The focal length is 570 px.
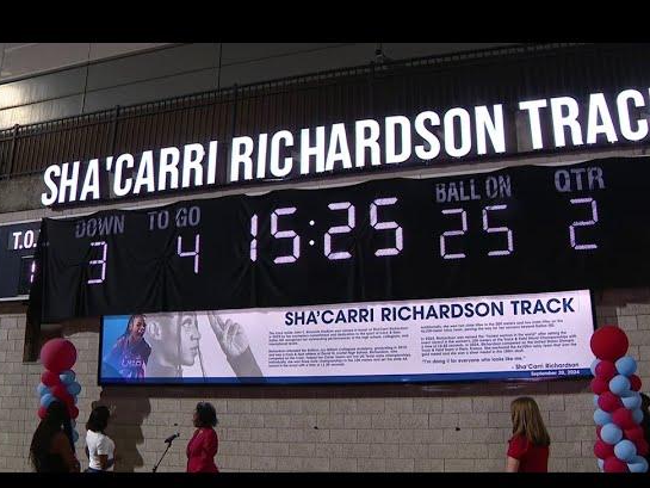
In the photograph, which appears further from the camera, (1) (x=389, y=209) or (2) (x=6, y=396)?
(2) (x=6, y=396)

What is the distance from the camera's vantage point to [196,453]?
591cm

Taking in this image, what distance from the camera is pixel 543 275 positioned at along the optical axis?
6568 mm

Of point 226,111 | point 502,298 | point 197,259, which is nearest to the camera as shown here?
point 502,298

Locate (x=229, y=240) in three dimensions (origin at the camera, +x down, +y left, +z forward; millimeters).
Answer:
(-48, 1315, 7948)

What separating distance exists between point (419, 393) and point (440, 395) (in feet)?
0.89

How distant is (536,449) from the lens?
4725mm

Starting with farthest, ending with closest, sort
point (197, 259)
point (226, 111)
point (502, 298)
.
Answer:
1. point (226, 111)
2. point (197, 259)
3. point (502, 298)

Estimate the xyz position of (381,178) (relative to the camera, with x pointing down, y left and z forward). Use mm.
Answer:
(-904, -775, 7880)

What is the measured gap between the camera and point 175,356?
8157 millimetres

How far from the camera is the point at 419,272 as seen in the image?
6983mm

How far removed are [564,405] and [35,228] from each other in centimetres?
835

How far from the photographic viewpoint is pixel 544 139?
7431 mm

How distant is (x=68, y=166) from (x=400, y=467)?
718 centimetres

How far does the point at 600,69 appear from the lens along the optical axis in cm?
774

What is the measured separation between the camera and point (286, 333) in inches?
299

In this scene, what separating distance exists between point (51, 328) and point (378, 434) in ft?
18.6

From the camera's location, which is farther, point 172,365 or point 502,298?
point 172,365

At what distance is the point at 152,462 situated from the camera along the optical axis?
8156 mm

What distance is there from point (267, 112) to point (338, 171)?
6.22 feet

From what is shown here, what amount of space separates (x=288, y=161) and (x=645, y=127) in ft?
15.6

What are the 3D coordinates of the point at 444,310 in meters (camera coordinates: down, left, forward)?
(0.83, -1.48, 7.03)
